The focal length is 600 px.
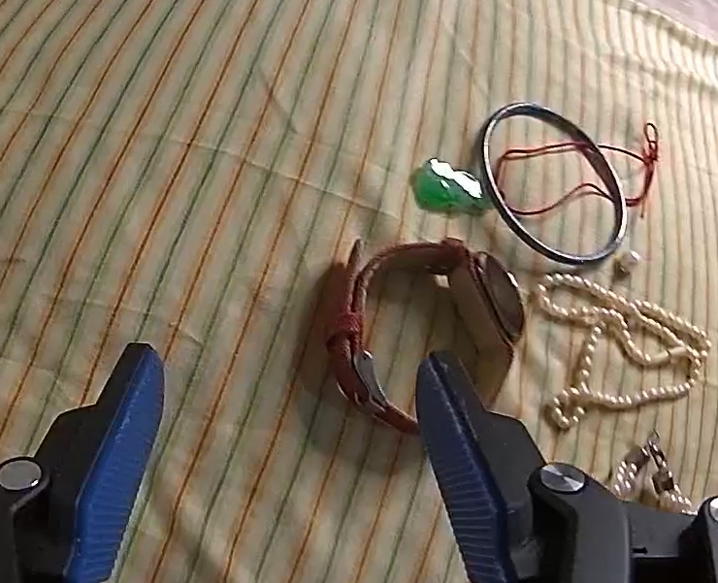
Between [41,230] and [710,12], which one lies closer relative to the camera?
[41,230]

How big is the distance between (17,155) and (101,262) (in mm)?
47

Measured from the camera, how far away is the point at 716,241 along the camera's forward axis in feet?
0.806

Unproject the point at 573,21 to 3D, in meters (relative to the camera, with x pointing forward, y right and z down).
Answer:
(0.263, 0.111, -0.129)

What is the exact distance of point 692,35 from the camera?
289 millimetres

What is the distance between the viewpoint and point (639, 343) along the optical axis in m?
0.216

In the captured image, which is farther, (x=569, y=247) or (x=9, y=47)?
(x=569, y=247)

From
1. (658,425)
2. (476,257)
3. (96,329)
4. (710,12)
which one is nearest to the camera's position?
(96,329)

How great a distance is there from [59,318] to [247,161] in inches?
3.09

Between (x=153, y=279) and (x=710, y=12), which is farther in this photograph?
(x=710, y=12)

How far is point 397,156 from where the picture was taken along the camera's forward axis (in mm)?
206

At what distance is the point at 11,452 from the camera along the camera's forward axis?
144mm

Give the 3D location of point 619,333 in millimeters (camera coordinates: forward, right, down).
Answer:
(213, 99, 18)

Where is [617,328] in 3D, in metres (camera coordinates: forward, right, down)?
(0.213, 0.098, 0.016)

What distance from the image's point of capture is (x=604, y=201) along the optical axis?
0.756 ft

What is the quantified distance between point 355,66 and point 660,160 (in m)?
0.150

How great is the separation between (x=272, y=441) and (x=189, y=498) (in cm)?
2.9

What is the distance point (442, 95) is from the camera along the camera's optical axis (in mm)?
223

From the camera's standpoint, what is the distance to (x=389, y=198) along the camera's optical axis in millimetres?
200

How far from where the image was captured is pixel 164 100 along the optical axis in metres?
0.186

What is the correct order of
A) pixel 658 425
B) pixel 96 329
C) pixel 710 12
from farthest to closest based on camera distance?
pixel 710 12, pixel 658 425, pixel 96 329

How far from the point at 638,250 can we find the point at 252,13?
0.595 ft

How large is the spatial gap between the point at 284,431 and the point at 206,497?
0.097ft
